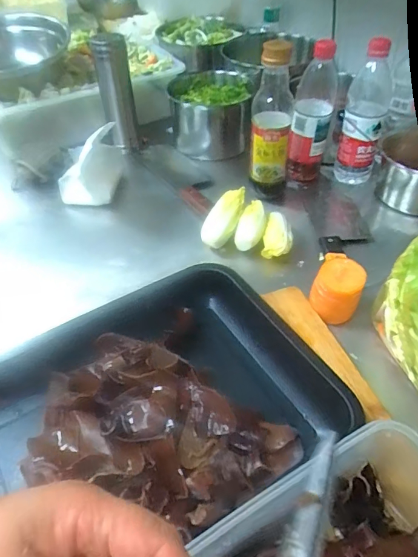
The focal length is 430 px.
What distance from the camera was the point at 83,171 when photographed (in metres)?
0.703

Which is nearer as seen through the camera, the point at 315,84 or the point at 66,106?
the point at 315,84

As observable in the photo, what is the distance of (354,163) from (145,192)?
1.248 ft

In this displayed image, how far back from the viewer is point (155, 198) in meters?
0.781

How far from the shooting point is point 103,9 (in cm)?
131.5

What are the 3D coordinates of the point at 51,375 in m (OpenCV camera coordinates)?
(-0.162, 0.100, 0.438)

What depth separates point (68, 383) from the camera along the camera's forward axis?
0.437 m

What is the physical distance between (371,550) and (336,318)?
0.272 metres

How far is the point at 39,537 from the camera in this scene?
0.576ft

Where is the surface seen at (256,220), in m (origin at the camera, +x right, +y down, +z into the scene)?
(0.071, -0.087, 0.636)

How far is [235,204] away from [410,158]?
1.117 ft

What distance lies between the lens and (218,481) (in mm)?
359

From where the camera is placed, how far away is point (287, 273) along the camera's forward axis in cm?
61.9

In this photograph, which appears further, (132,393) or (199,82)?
(199,82)

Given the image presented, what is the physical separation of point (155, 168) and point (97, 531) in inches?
29.73

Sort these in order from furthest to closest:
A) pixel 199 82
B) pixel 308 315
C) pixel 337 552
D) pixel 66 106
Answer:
pixel 199 82 → pixel 66 106 → pixel 308 315 → pixel 337 552

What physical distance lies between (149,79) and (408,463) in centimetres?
87.0

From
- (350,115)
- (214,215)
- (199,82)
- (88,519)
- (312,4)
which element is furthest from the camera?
(312,4)

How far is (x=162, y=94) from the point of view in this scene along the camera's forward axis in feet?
3.053

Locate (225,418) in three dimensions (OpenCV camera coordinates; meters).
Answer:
(0.015, 0.130, 0.398)

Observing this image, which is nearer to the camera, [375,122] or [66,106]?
[375,122]

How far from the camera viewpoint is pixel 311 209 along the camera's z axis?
2.682 feet

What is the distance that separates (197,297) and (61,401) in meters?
0.180
